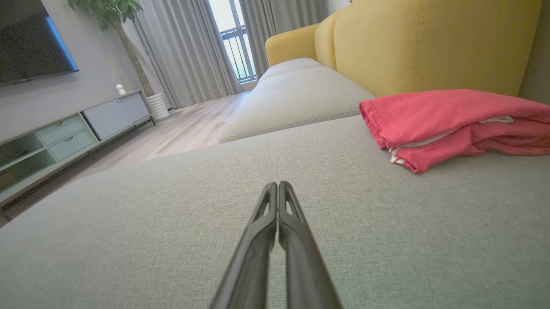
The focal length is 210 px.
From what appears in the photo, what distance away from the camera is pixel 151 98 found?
117.64 inches

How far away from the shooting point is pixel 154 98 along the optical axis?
3031 millimetres

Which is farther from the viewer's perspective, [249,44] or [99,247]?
[249,44]

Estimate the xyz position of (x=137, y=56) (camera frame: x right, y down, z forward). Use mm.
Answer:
(-2046, -1707, 3063)

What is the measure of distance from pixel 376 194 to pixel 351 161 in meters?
0.071

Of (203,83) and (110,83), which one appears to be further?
(203,83)

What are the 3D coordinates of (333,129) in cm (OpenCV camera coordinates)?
(11.1, -8.0, 40.6)

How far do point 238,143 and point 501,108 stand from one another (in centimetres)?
41.7

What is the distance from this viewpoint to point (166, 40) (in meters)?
3.346

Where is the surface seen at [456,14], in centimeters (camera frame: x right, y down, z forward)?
(39.8, -34.5, 43.8)

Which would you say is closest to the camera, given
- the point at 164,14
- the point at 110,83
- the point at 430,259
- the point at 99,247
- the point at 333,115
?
the point at 430,259

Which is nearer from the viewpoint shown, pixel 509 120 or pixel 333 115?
pixel 509 120

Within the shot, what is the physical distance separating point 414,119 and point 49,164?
2.468 m

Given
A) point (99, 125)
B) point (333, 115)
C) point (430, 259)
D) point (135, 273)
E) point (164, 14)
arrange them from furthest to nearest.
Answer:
point (164, 14)
point (99, 125)
point (333, 115)
point (135, 273)
point (430, 259)

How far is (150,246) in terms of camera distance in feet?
0.802

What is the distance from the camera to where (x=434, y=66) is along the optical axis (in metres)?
0.498

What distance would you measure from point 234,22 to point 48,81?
2547 mm

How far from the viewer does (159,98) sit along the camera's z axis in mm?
3104

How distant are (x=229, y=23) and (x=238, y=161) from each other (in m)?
3.805

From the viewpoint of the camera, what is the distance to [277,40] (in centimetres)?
246.2

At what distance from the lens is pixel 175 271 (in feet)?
0.690

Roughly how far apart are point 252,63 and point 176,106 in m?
1.585

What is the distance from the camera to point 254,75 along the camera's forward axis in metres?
3.650
